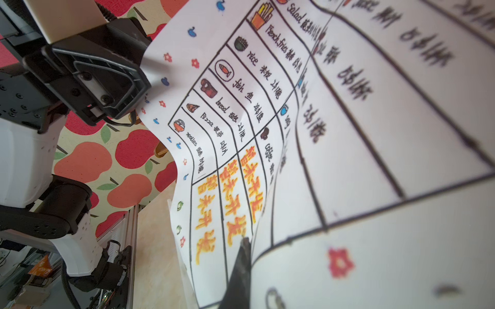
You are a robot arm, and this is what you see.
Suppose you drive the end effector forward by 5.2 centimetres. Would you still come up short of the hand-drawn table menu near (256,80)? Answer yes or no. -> yes
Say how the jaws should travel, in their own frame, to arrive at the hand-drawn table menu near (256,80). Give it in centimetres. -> right by 0.6, up by 7.0, forward by 9.7
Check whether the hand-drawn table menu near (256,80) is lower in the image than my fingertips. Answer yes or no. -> no
